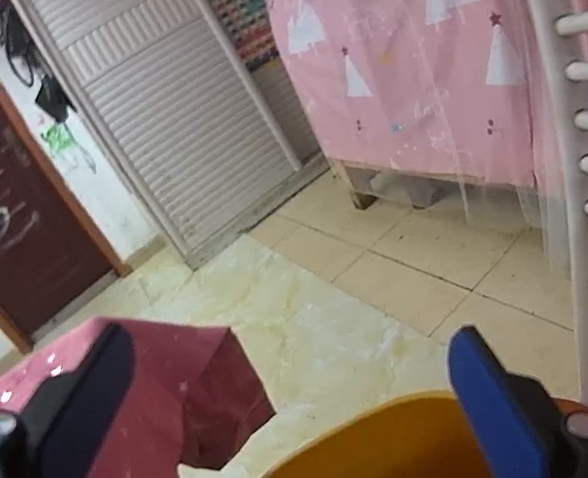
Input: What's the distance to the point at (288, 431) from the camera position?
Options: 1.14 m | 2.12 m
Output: 1.14 m
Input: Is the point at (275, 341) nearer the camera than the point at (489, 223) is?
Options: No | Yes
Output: No
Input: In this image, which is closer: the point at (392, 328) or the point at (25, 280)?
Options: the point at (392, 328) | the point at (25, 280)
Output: the point at (392, 328)
